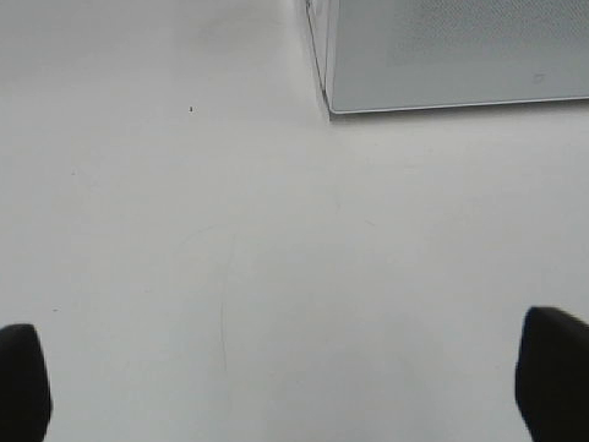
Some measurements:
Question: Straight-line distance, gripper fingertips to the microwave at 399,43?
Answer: Roughly 42.4 cm

